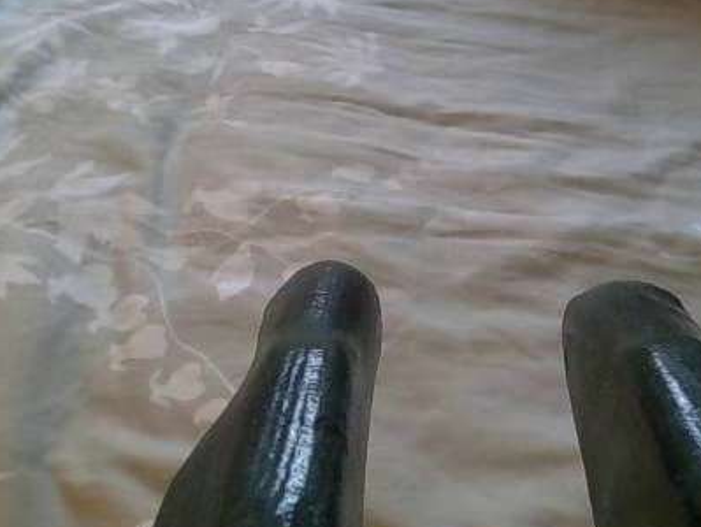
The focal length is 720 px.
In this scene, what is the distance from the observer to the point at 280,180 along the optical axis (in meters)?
0.411

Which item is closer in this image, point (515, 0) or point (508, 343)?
point (508, 343)

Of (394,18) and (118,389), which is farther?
(394,18)

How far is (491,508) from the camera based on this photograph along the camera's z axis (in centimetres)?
28.6

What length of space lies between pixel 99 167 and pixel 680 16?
1.589 ft

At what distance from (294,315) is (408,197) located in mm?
328

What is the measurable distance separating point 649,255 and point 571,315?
1.058 feet

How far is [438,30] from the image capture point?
0.535m

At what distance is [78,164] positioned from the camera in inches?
16.01

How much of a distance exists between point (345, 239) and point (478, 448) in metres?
0.136

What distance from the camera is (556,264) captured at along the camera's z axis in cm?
38.0

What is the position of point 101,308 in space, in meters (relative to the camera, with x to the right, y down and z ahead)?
(-0.117, 0.021, 0.343)

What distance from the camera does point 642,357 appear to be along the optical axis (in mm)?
71

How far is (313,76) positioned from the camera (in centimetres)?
48.1

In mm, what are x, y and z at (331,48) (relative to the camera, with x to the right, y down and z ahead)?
(-14, -153, 506)

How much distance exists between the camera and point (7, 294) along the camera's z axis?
344 millimetres

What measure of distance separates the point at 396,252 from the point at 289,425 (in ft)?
1.037

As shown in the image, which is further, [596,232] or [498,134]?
[498,134]

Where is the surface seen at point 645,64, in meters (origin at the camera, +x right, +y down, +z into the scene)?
(0.229, -0.156, 0.530)

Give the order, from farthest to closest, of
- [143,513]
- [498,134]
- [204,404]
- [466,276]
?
1. [498,134]
2. [466,276]
3. [204,404]
4. [143,513]

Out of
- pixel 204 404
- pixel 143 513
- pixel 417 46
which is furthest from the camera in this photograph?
pixel 417 46

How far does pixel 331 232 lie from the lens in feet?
1.264

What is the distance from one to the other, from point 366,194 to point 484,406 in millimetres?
148
